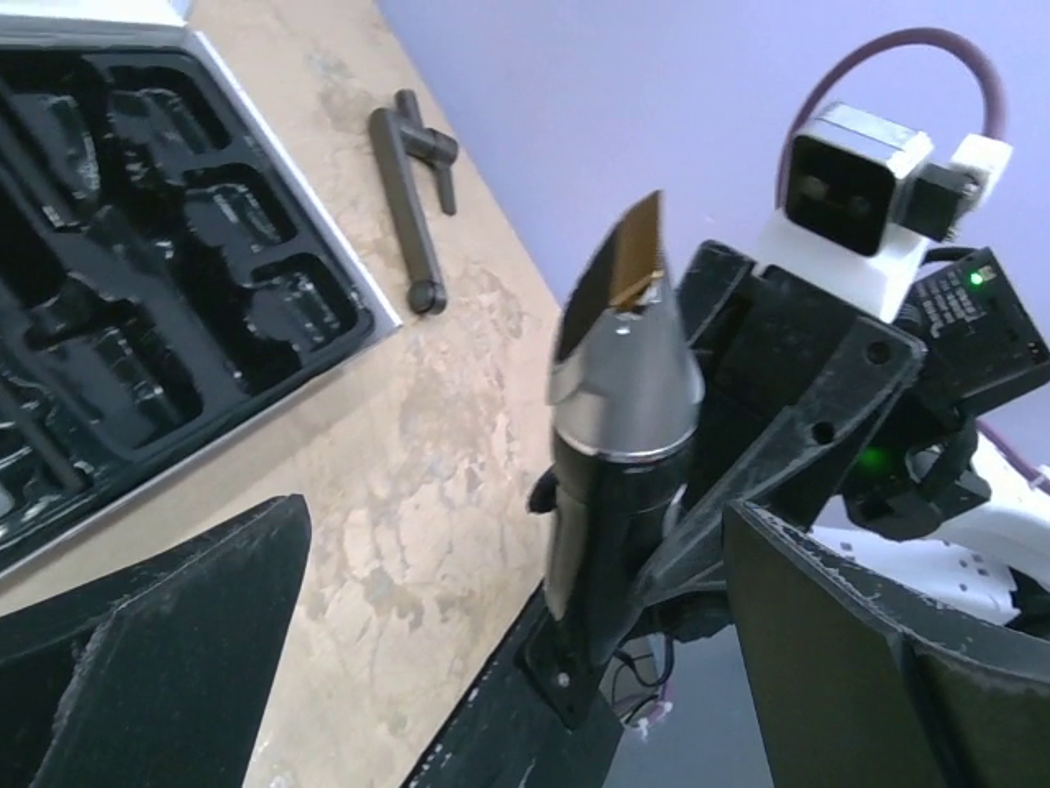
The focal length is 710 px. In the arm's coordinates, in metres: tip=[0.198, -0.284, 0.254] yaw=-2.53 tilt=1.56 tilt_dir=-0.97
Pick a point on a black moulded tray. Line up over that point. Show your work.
Black moulded tray: at (91, 220)
Spot straight below the gripper: (59, 739)
Offset right in the image ≈ -0.090 m (measured parallel to the ground, though from here the point appears right of the landing spot)
Offset up in the image ≈ 0.191 m
Image right, in the arm's axes = (cos(yaw), sin(yaw)) = (cos(-2.53), sin(-2.53)) = (-0.819, -0.574)
Image up, in the arm's axes = (-sin(yaw), cos(yaw)) = (0.574, -0.819)
Move = offset right · image right + offset up · image up = -0.090 · (-0.819, -0.574) + 0.191 · (0.574, -0.819) = (0.183, -0.105) m
New position = tip + move = (0.198, -0.284) + (0.183, -0.105) = (0.381, -0.389) m
Length of the move = √(0.183² + (-0.105)²) = 0.211 m
Lined up before moving (within 0.02 m)? 0.211 ≥ 0.02, so no
